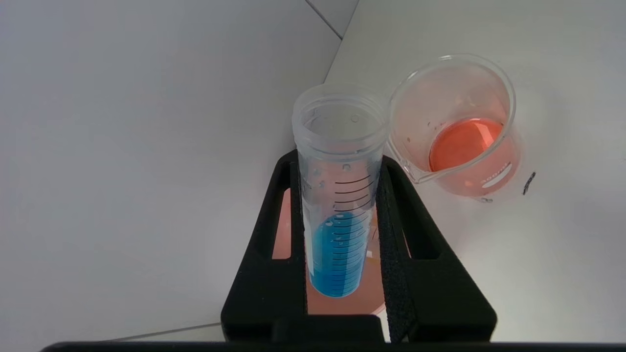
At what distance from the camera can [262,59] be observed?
32.9 cm

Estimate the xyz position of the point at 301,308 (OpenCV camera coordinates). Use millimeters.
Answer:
(-2, 29, 68)

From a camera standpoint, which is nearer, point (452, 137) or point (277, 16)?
point (452, 137)

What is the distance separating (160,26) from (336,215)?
0.226 metres

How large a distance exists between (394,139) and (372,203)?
113 mm

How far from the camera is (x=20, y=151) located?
21.2cm

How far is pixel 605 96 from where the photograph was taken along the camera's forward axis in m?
0.239

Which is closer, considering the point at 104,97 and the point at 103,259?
the point at 104,97

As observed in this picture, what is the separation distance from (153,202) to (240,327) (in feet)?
0.851

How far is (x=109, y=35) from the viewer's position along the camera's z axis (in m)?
0.227

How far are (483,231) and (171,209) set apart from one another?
0.285 metres

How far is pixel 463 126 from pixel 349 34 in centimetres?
19.8

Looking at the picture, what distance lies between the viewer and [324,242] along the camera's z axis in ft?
0.424

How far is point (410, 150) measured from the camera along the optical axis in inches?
10.02

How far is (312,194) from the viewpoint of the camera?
0.118m

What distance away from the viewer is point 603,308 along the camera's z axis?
0.702 feet

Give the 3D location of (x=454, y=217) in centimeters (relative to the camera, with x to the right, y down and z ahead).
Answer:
(13.0, 3.9, 28.2)

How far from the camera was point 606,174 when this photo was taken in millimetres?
228

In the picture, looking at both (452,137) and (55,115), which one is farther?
(452,137)

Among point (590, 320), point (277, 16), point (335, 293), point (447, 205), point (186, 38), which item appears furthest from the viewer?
point (277, 16)

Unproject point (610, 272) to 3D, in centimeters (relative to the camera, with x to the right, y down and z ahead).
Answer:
(20.7, 6.8, 21.6)

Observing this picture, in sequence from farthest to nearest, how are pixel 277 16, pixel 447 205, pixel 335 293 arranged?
pixel 277 16 → pixel 447 205 → pixel 335 293

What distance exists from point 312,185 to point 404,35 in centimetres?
30.7
